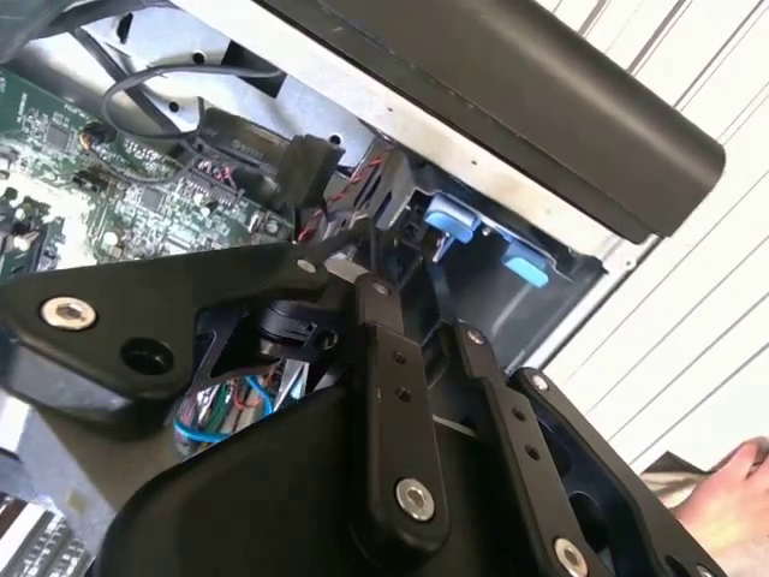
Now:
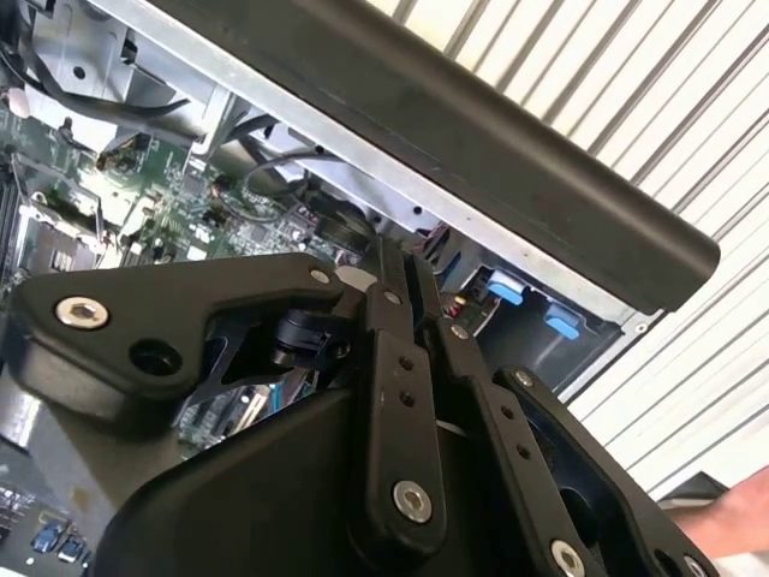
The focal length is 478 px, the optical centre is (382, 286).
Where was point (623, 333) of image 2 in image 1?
[605, 272]
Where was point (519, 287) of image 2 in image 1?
[467, 219]
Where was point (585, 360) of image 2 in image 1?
[557, 314]
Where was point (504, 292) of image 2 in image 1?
[447, 225]
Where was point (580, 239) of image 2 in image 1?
[548, 137]
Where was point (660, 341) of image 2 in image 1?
[623, 308]
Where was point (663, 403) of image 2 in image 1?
[629, 376]
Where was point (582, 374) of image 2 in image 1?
[553, 332]
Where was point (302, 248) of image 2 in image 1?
[206, 214]
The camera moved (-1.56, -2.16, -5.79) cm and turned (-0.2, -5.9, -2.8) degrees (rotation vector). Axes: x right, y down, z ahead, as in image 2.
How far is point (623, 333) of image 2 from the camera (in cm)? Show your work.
Same point in image 1: (605, 272)
Lens distortion: small
Without the rotation = (605, 272) rotated by (0.2, 5.9, 2.8) degrees = (669, 282)
Shift in y = 282 − 333 = -51 px
Pixels from centre = 282 − 286 = -4 px
Depth = (focal length × move down − pixels from centre × move ahead) / shift = (478 × (-2.16) − (-4) × (-5.79)) / (-51) = (-1032.48 − 23.16) / (-51) = -1055.64 / (-51) = 20.7 cm
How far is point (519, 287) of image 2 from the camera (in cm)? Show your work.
Same point in image 1: (467, 219)
Lens distortion: small
Without the rotation = (467, 219) rotated by (0.2, 5.9, 2.8) degrees = (522, 221)
Shift in y = 221 − 287 = -66 px
Pixels from centre = 221 − 286 = -65 px
Depth = (focal length × move down − pixels from centre × move ahead) / shift = (478 × (-2.16) − (-65) × (-5.79)) / (-66) = (-1032.48 − 376.35) / (-66) = -1408.83 / (-66) = 21.3 cm
